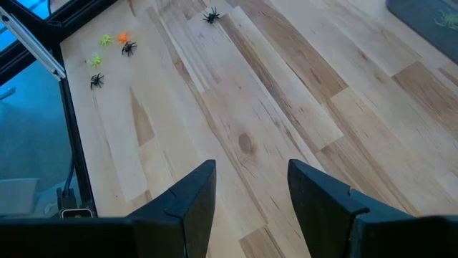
With only rightward moves allowed in the camera's view, which of the green spider at (446, 18) or the dark spider at (213, 16) should be moved to close the gap between them? Format: JSON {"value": "the dark spider"}
Suppose someone mistakenly exchanged the positions of the green spider at (446, 18) and the dark spider at (213, 16). Would the dark spider at (213, 16) end up on the left or right of the green spider at (446, 18) from this camera's view? Format: JSON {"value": "right"}
If the green spider at (446, 18) and the dark spider at (213, 16) were slid sideways until both sat on one line of sight from the camera, which would block the view of the other, the dark spider at (213, 16) or the green spider at (446, 18)? Format: JSON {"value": "the green spider"}
